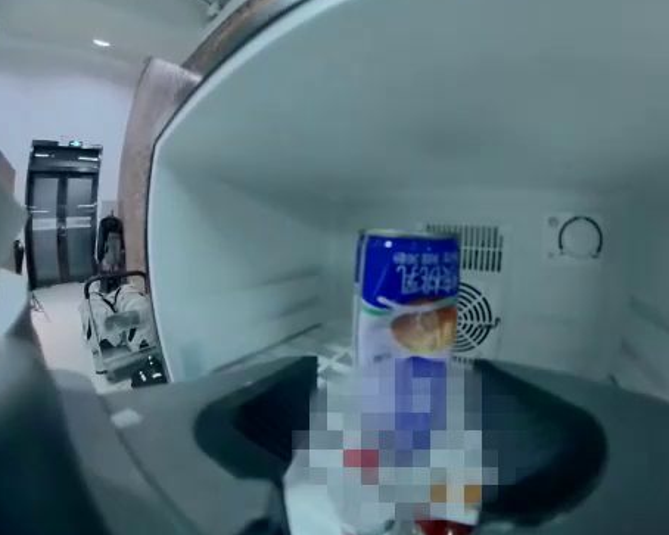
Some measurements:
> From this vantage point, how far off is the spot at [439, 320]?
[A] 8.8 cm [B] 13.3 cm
[A]
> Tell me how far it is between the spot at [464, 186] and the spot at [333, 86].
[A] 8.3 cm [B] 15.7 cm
[B]
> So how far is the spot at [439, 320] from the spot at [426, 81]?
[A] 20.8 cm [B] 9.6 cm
[B]
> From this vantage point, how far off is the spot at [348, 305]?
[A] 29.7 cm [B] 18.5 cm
[A]
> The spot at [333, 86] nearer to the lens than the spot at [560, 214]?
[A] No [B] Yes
[B]
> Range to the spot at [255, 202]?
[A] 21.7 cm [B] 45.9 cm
[A]
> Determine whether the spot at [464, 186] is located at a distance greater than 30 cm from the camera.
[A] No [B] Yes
[A]
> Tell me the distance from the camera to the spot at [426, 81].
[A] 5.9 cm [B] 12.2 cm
[A]
